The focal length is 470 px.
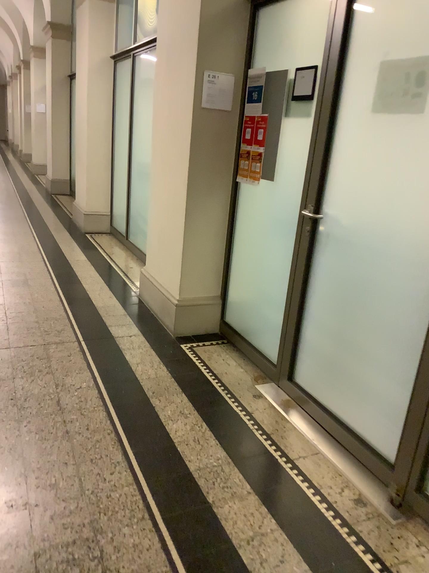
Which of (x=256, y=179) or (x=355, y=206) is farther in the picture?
(x=256, y=179)

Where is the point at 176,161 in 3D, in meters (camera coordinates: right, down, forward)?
(-0.26, -0.82, 3.29)

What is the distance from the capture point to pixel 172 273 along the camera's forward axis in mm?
3381

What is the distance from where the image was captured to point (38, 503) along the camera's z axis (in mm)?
1756

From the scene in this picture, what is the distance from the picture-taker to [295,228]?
2.54 metres

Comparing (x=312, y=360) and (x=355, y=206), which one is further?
(x=312, y=360)

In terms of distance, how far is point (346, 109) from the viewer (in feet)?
7.24

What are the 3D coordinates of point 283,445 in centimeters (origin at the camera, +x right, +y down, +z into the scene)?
(33, 78, 223)

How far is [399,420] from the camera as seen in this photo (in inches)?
77.2

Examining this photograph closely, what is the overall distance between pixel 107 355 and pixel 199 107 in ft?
5.43

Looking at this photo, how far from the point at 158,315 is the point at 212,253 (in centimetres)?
65

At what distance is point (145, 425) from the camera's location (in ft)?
7.46

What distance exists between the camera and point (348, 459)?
216 centimetres

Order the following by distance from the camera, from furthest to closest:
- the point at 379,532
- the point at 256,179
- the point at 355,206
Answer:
the point at 256,179 > the point at 355,206 > the point at 379,532

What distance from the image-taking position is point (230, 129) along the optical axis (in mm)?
3088

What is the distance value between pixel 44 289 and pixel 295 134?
8.32 ft

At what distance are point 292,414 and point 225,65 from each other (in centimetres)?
210

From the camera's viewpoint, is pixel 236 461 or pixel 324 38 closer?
pixel 236 461

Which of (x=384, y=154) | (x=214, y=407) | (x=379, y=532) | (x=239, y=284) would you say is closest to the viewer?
(x=379, y=532)

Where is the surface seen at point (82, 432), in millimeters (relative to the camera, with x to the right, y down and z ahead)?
(-605, 699, 2186)

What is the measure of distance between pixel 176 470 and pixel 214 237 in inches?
67.0

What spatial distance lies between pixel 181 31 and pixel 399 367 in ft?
7.96

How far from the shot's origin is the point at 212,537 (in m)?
1.68
